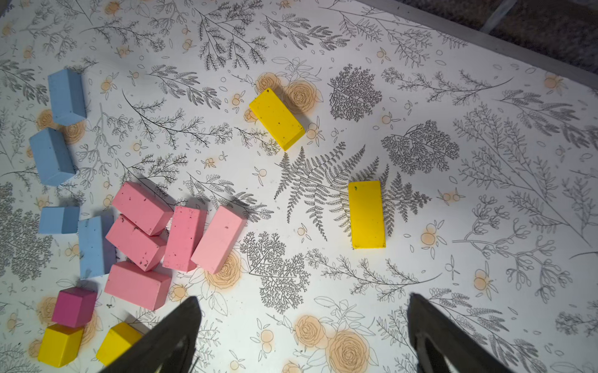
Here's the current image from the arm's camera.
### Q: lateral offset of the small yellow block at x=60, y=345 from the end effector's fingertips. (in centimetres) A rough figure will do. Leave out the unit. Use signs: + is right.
-25

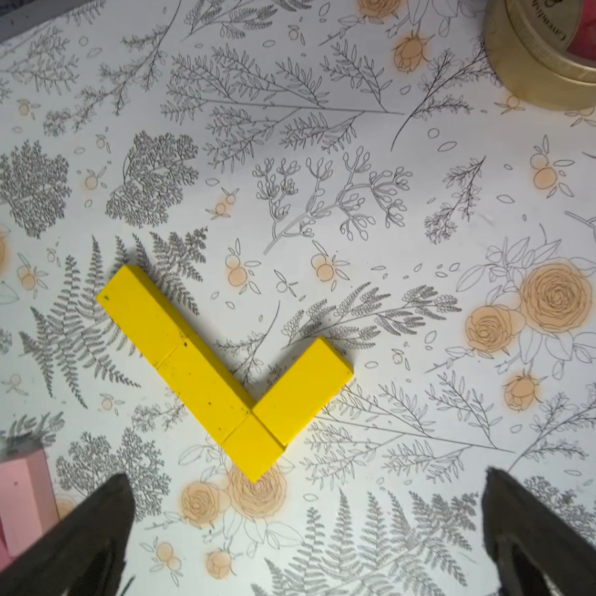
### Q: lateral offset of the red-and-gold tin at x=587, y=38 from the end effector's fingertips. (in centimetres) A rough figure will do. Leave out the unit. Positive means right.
13

